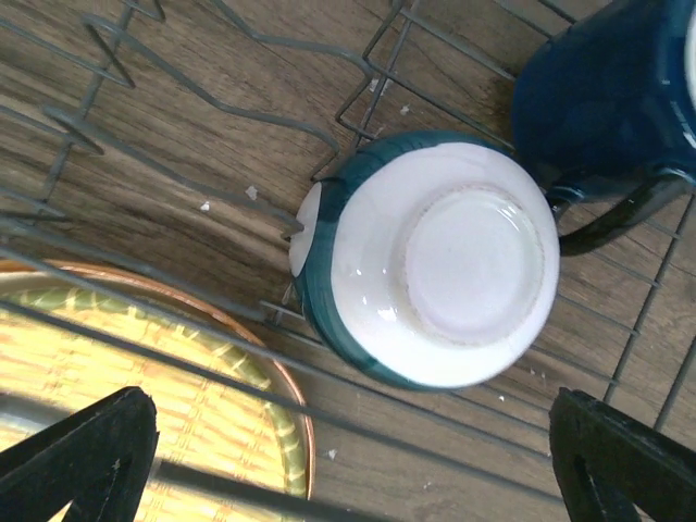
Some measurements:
camera-to-mug at x=609, y=98 distance: 15.6 cm
gripper lateral delta to the mug at x=609, y=98: Right 9.5 cm
